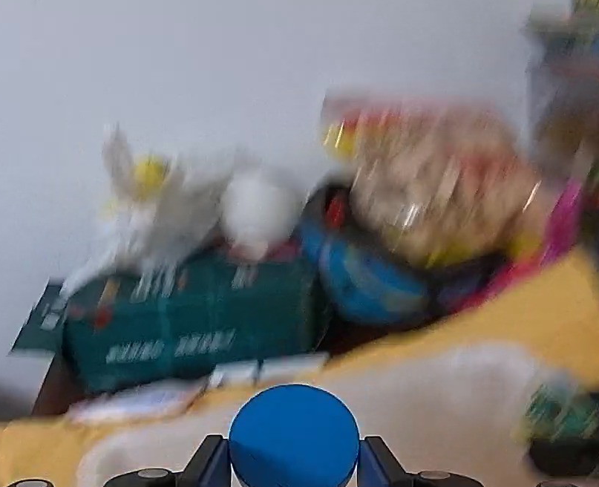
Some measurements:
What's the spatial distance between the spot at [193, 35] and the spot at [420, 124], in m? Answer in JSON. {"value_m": 0.285}
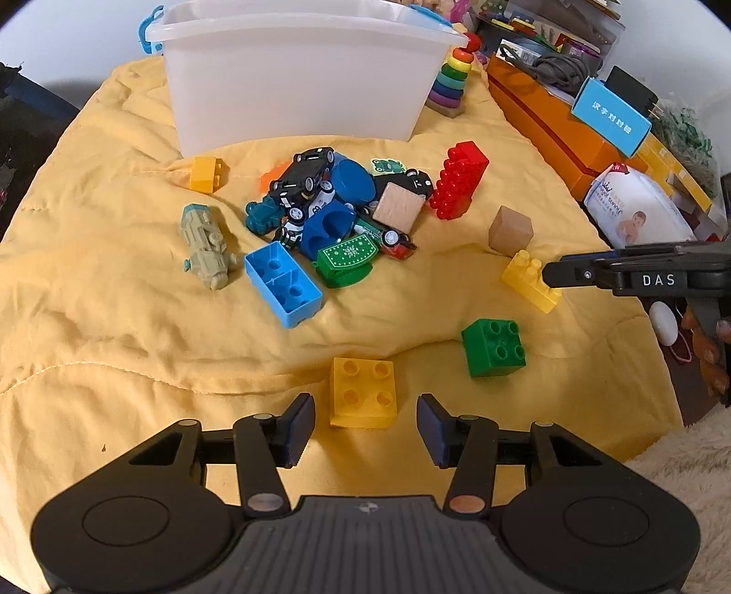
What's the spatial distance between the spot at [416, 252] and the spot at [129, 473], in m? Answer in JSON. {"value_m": 0.219}
